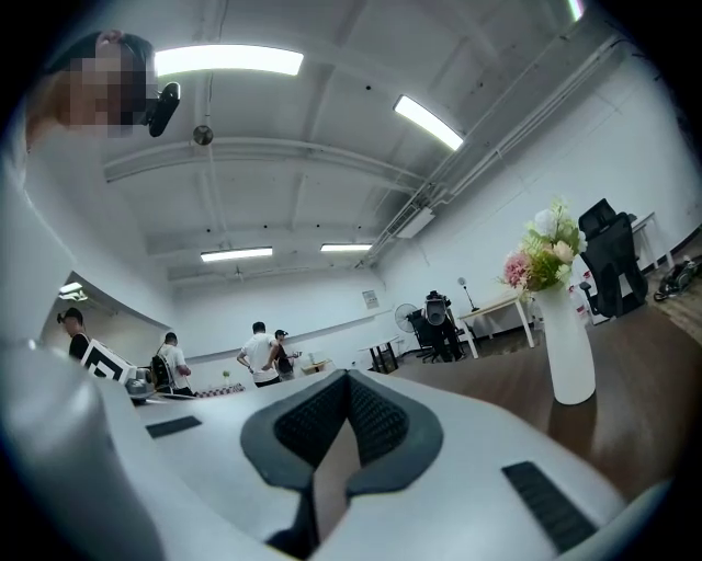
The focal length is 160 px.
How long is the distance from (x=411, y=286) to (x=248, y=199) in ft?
13.22

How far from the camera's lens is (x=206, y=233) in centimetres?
235.5

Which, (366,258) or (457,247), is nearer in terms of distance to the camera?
(457,247)

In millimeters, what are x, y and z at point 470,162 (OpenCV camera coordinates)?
(2220, -2320, 2259)

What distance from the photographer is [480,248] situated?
258.0cm

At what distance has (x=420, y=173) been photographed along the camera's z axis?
2.82 m

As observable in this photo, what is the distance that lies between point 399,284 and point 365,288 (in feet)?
3.25

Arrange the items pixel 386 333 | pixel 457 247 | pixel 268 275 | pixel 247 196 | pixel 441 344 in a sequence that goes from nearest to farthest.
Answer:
pixel 247 196
pixel 441 344
pixel 457 247
pixel 268 275
pixel 386 333

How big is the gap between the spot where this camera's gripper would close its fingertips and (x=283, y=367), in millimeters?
3560

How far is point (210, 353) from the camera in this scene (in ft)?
8.77

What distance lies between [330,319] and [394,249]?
2.62 metres

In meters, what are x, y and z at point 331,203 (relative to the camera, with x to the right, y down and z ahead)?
(-0.356, -1.589, 2.930)

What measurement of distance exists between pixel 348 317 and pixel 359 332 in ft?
1.65

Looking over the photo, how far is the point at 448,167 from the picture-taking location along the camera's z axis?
234.4 centimetres

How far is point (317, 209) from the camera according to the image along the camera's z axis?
2957 mm

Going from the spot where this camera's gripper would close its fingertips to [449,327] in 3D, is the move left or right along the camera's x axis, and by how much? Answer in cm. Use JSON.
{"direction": "right", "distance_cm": 169.3}

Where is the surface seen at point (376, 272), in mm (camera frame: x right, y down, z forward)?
(841, -475, 5279)

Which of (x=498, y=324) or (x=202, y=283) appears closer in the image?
(x=498, y=324)

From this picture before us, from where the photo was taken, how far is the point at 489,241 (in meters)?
2.41

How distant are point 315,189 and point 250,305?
9.108ft

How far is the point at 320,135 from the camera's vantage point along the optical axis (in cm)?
176.9

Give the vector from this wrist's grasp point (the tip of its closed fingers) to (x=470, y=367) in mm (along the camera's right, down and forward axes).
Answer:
(516, 291, 471)

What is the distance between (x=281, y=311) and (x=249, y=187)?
2.61 meters

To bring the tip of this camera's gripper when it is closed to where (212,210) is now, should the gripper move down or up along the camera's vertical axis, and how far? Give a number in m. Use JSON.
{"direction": "up", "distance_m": 1.240}

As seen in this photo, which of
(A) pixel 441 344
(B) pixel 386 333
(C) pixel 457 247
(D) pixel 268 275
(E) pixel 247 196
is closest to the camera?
(E) pixel 247 196

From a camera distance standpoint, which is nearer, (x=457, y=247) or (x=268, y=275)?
(x=457, y=247)

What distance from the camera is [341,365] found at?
378.2 cm
